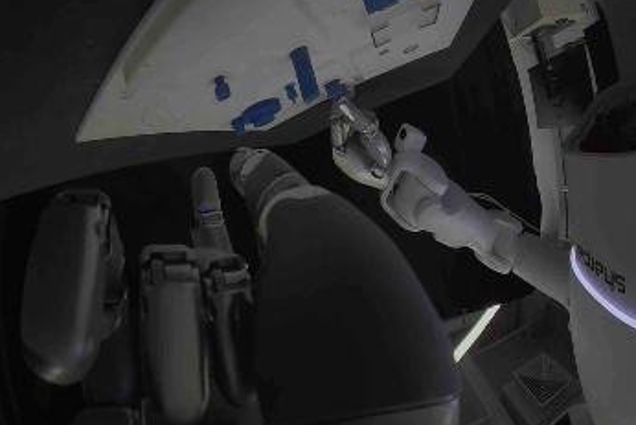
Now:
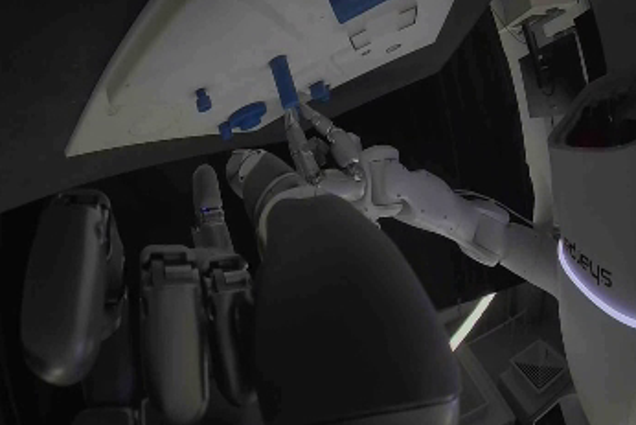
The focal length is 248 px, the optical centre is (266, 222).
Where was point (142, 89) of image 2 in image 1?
[161, 70]
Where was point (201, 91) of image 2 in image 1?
[220, 78]
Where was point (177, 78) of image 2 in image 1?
[197, 61]
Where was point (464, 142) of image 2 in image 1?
[473, 151]
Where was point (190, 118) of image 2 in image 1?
[206, 108]
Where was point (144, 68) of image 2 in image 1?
[165, 47]
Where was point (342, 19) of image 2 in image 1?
[371, 9]
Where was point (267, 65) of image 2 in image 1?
[288, 56]
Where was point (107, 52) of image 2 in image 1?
[126, 29]
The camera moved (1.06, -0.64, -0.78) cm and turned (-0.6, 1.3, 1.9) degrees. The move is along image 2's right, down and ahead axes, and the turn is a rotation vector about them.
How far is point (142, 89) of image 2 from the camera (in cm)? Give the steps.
Same point in image 1: (161, 70)
Lens distortion: too large to triangulate
Depth ≈ 15.8 cm
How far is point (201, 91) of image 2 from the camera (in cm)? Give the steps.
Same point in image 1: (220, 78)
Lens distortion: too large to triangulate
Depth ≈ 20.4 cm
